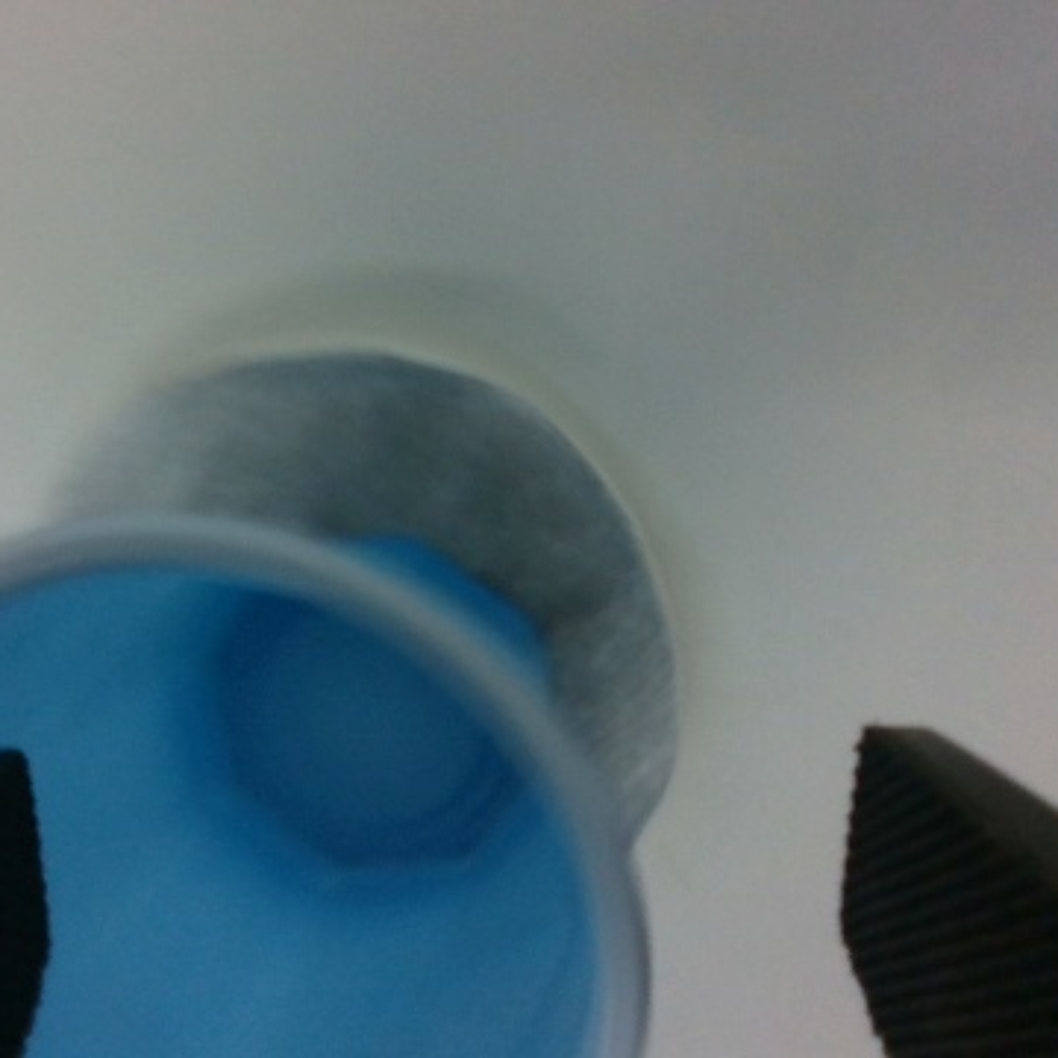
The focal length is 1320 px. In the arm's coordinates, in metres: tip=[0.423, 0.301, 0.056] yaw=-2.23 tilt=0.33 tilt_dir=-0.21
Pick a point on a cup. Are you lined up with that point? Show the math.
Cup: at (307, 733)
Spot straight below the gripper: (498, 766)
Error right in the picture ≈ -0.024 m
Error up in the picture ≈ 0.004 m
Picture right, in the arm's axes = (cos(yaw), sin(yaw)) = (cos(-2.23), sin(-2.23)) = (-0.612, -0.790)
Picture up, in the arm's axes = (-sin(yaw), cos(yaw)) = (0.790, -0.612)
Move = error right × picture right + error up × picture up = -0.024 × (-0.612, -0.790) + 0.004 × (0.790, -0.612) = (0.018, 0.017) m
New position = tip + move = (0.423, 0.301) + (0.018, 0.017) = (0.441, 0.318) m
Length of the move = √(0.018² + 0.017²) = 0.025 m
Lined up (within 0.02 m)? 0.025 ≥ 0.02, so no
